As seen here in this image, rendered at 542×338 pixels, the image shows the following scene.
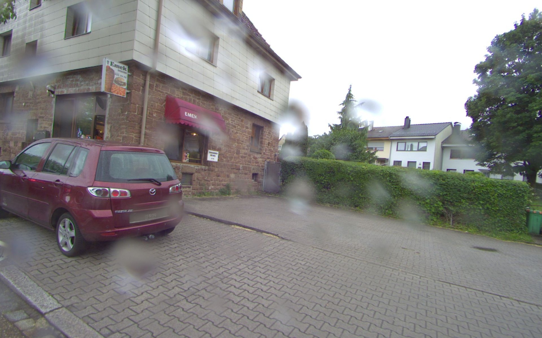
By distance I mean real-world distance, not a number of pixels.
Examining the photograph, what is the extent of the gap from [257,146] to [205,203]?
244 inches

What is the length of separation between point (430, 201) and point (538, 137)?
58.8 feet

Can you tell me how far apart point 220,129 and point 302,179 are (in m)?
5.02

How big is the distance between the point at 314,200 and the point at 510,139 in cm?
1896

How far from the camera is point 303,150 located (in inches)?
1580

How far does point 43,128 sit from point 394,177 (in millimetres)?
14045

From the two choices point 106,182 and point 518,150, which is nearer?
point 106,182

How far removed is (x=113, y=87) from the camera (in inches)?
304

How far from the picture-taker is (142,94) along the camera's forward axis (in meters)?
8.39

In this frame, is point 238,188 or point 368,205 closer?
point 368,205

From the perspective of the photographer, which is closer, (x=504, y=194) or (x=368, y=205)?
(x=504, y=194)

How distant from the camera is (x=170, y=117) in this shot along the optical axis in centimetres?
905

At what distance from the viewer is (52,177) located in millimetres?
3816

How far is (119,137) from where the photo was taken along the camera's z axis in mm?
8319

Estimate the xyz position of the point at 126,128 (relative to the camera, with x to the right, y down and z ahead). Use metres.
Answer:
(-4.25, -1.34, 8.14)

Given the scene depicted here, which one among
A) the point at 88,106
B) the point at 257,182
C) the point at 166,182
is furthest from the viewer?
the point at 257,182

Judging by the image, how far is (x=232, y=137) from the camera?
40.8 ft

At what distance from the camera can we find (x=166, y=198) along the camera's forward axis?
4210 mm

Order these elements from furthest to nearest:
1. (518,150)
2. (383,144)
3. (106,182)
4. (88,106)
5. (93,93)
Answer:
(383,144), (518,150), (88,106), (93,93), (106,182)

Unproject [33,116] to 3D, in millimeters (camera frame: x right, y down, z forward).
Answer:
(-9475, -2292, 11060)

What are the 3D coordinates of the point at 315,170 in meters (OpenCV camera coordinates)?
(2.08, -0.28, 13.30)

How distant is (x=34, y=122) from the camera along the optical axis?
1147cm

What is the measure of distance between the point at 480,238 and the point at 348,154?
10.3 metres
